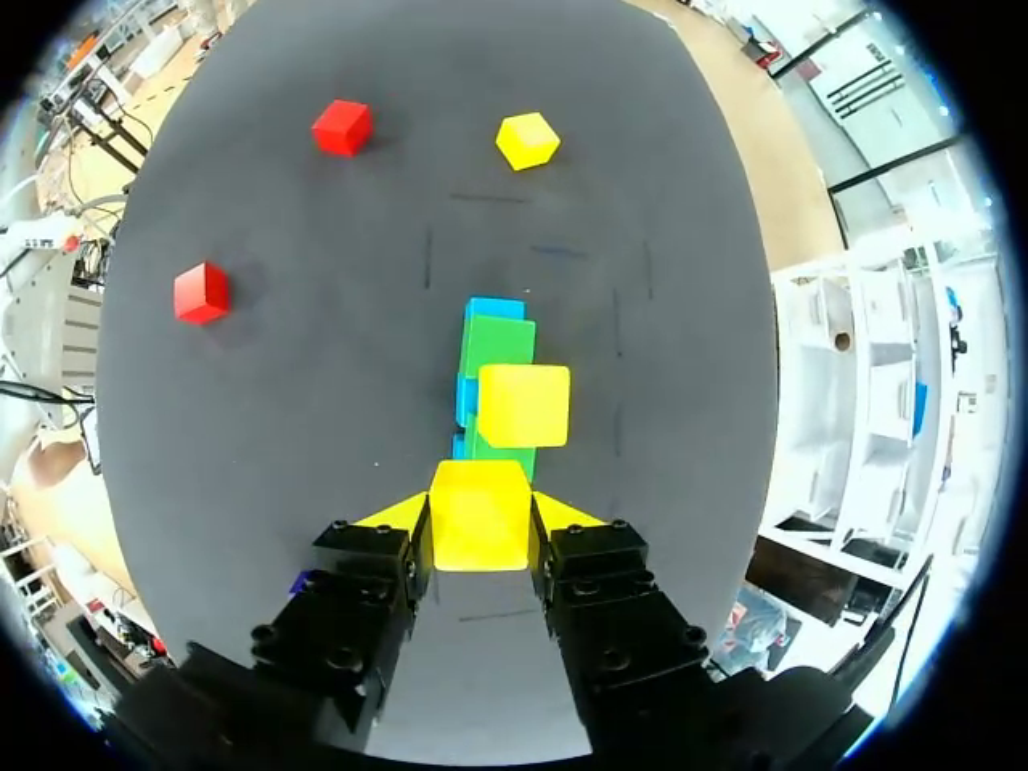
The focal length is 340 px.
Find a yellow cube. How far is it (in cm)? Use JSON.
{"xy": [522, 397], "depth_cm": 12.1}
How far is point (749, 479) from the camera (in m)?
0.250
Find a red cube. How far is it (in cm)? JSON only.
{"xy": [341, 132], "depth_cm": 16.6}
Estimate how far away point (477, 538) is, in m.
0.097
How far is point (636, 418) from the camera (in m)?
0.227
